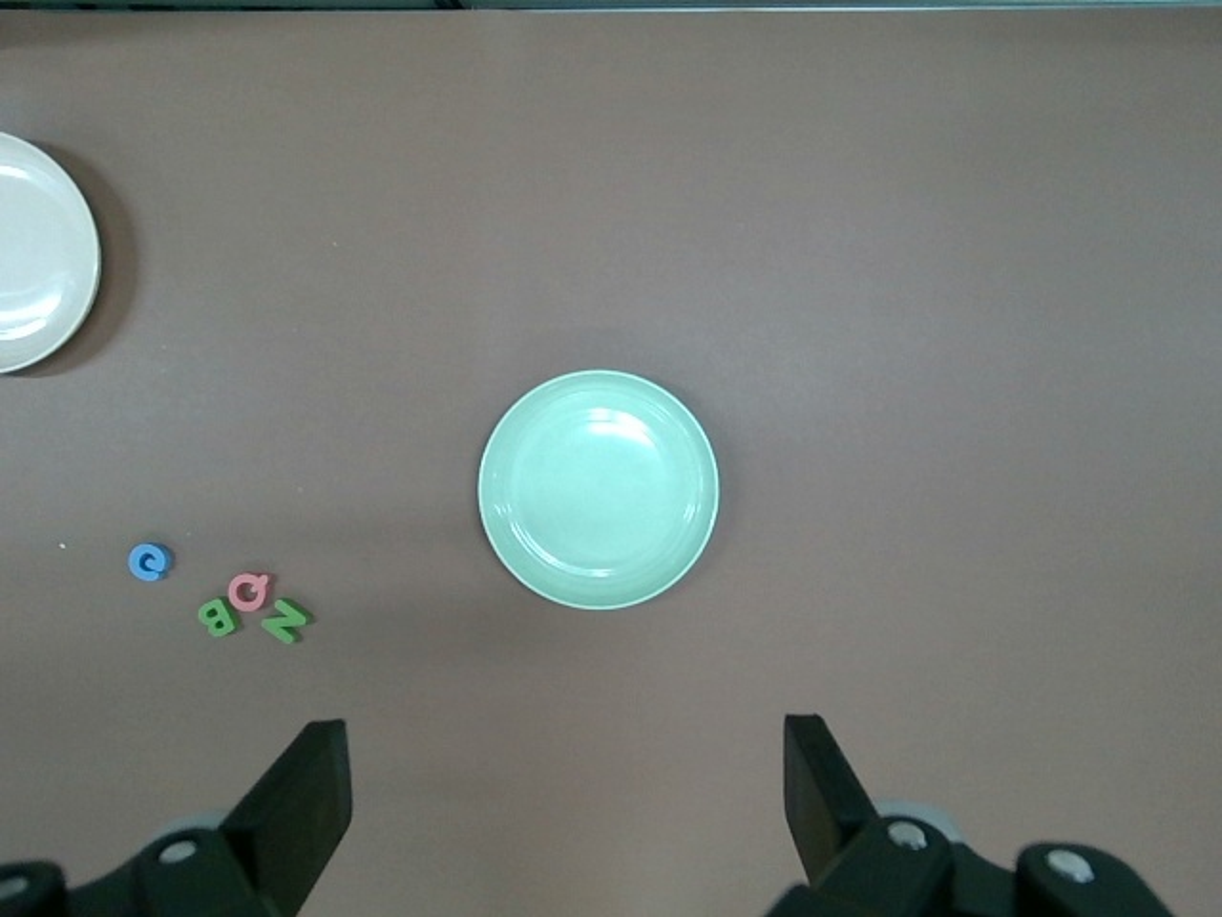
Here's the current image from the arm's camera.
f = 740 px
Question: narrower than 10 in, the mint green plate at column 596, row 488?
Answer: Yes

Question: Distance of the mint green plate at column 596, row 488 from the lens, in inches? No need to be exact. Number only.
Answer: 25

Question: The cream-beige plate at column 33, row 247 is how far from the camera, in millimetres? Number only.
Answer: 614

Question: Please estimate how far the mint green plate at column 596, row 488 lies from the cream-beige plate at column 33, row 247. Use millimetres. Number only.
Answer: 514

